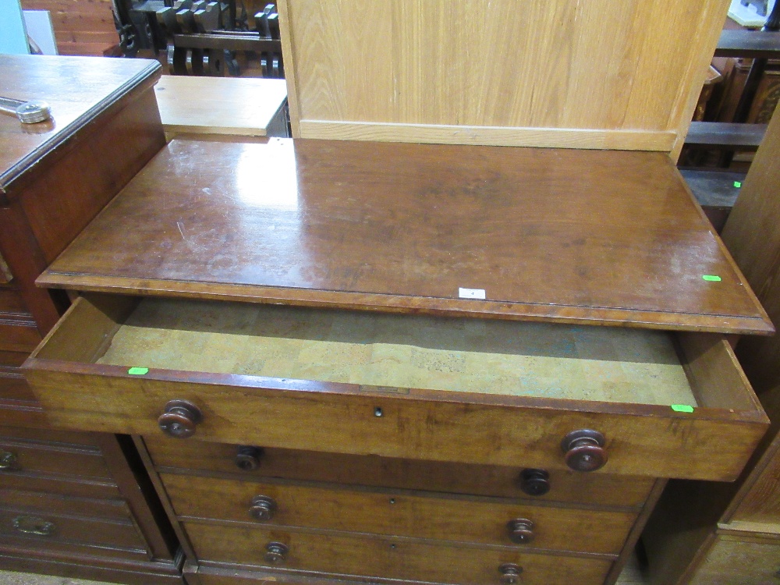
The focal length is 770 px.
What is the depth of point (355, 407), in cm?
101.3
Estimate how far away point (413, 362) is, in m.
1.156
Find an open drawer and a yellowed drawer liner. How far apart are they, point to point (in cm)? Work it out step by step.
Open drawer: at (399, 383), depth ≈ 112.3 cm
Yellowed drawer liner: at (403, 350), depth ≈ 117.5 cm
Offset across the image ≈ 4.4 cm
Depth offset = 117.5 - 112.3 = 5.2 cm
Total distance = √(offset across the image² + depth offset²) = √(4.4² + 5.2²) = 6.8 cm
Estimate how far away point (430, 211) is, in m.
1.225
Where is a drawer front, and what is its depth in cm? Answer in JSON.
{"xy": [400, 413], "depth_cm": 101.1}
